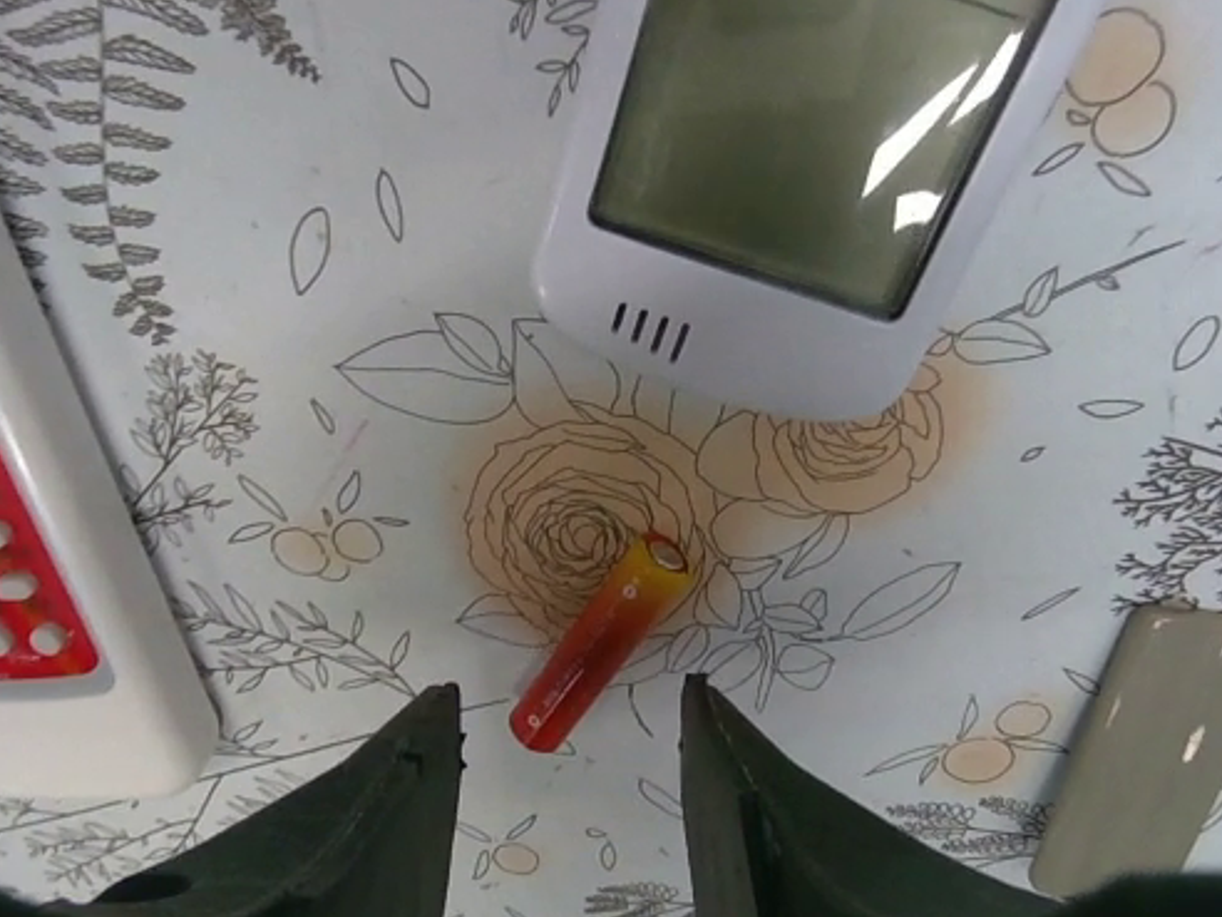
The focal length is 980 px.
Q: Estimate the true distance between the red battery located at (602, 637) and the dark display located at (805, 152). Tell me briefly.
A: I get 0.077 meters.
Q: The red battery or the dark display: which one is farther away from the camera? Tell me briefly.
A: The red battery is deeper.
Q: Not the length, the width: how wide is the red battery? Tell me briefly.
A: Around 0.010 meters, I'd say.
